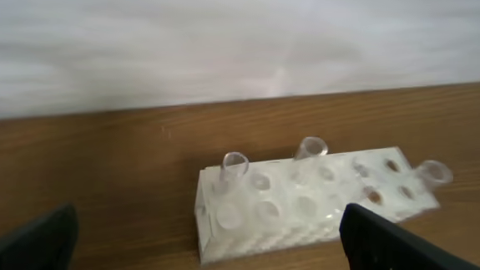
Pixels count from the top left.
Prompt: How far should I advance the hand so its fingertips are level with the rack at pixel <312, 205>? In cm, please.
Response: 8.4

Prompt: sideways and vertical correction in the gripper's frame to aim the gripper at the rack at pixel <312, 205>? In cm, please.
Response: right by 7.6 / down by 7.2

